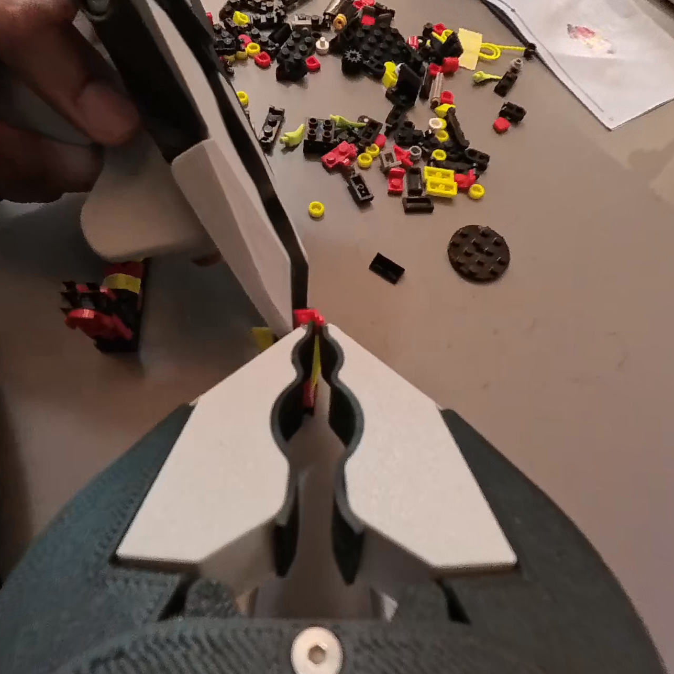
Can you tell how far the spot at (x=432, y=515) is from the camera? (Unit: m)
0.070 meters.

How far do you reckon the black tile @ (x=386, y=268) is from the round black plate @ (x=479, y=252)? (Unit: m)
0.051 meters.

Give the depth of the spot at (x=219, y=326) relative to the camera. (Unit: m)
0.192 meters.

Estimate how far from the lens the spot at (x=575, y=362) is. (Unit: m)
0.208 meters.

